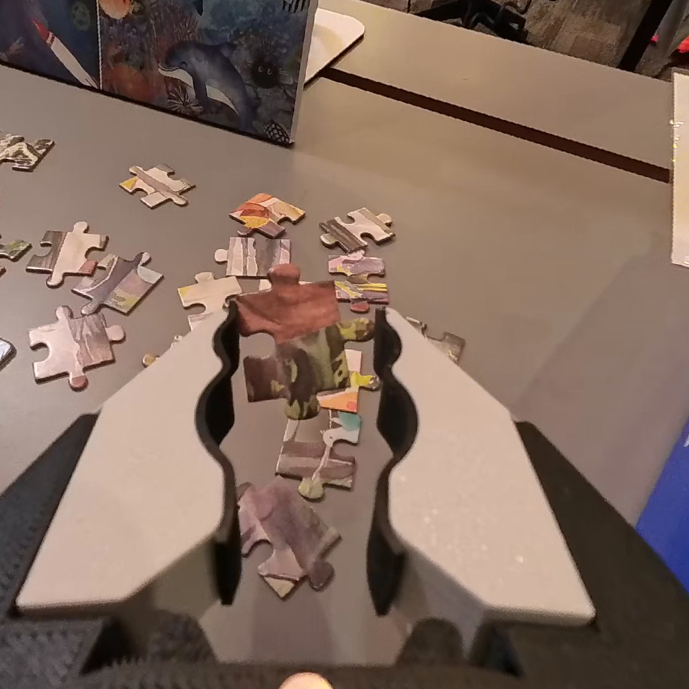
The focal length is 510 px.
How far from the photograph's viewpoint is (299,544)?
185 mm

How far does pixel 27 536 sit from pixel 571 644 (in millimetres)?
71

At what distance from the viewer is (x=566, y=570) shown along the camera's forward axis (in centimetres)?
6.8

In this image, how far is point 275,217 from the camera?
0.299m

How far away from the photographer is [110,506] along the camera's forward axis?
0.072 meters

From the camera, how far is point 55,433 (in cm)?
19.9

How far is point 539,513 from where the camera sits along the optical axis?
3.00 inches

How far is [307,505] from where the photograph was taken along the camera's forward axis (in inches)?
7.66

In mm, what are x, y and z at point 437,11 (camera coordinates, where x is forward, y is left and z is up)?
(2110, -359, 1338)

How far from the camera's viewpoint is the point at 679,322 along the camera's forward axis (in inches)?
11.30

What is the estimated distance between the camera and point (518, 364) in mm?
255

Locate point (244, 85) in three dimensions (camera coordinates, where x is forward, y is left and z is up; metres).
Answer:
(0.337, 0.068, 0.171)

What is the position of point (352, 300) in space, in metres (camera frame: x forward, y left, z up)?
(0.266, -0.003, 0.022)
